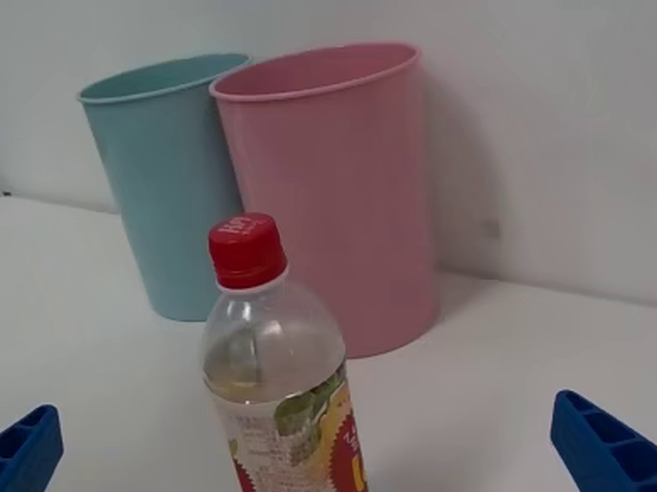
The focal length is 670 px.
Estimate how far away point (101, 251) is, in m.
0.837
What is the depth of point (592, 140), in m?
0.511
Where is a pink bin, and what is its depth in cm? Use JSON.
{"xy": [334, 191], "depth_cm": 47.8}
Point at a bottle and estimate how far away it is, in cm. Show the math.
Position in the image: (292, 428)
Opposite edges: (225, 430), (349, 399)
Size in the image = sqrt((349 - 225)**2 + (430 - 399)**2) = 128 px
Real size ~ 5.9 cm
Distance = focal length * real size / size in the image = 670 * 5.9 / 128 = 30.9 cm
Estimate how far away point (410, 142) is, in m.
0.494
